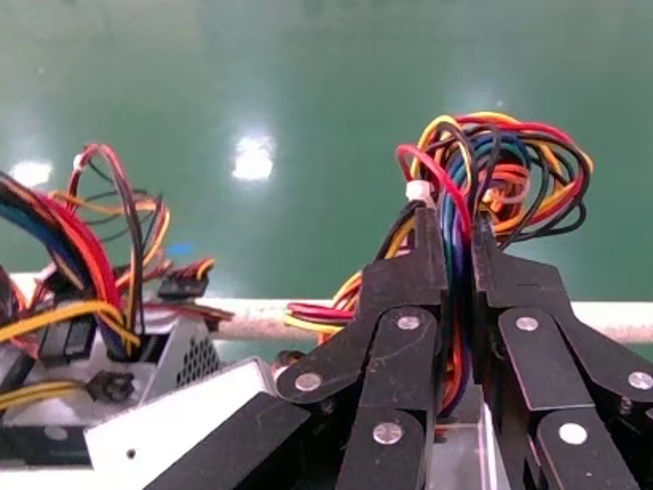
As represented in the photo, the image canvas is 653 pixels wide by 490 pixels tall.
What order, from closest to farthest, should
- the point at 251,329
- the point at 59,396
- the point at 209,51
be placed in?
1. the point at 59,396
2. the point at 251,329
3. the point at 209,51

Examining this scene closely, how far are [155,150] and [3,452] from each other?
2.047m

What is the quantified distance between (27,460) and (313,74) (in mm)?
2443

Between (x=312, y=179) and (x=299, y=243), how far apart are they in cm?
30.1

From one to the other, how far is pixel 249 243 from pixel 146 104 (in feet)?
2.971

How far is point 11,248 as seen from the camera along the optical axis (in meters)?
1.941

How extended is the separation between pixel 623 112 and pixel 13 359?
7.850ft

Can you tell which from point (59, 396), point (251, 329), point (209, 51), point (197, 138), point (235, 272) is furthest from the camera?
point (209, 51)

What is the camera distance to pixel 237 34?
2.984m

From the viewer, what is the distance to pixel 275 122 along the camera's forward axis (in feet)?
7.883

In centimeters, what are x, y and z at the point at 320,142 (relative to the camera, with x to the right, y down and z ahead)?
(-1.4, -33.3, 228.2)

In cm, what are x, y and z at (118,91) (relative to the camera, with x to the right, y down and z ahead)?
(-74.3, -55.8, 261.3)

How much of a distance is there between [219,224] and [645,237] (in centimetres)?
117.7

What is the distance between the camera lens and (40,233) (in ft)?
0.990

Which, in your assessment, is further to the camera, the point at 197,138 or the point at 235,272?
the point at 197,138

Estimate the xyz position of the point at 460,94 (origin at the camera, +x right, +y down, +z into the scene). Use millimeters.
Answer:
(493, -549, 2496)

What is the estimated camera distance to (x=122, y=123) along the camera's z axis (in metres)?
2.434

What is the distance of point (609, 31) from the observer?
2875 mm

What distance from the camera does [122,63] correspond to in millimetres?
2801

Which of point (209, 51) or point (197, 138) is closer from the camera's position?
point (197, 138)

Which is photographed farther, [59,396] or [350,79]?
[350,79]

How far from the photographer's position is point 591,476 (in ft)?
0.263

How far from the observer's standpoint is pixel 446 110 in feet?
7.886
